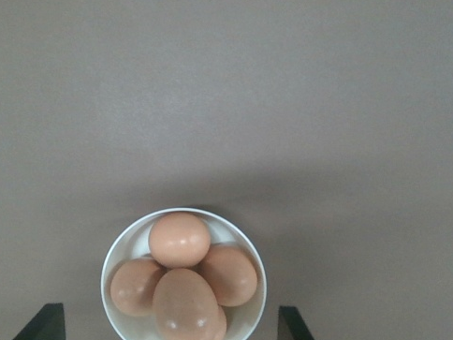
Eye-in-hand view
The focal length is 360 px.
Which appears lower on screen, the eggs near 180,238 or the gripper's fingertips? The gripper's fingertips.
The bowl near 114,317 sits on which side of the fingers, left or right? Left.
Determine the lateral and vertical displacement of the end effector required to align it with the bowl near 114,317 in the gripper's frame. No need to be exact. Left by 0.05 m, down by 0.05 m.
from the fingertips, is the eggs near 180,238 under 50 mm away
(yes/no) No.
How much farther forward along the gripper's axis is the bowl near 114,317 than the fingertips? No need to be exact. Roughly 0.10 m.
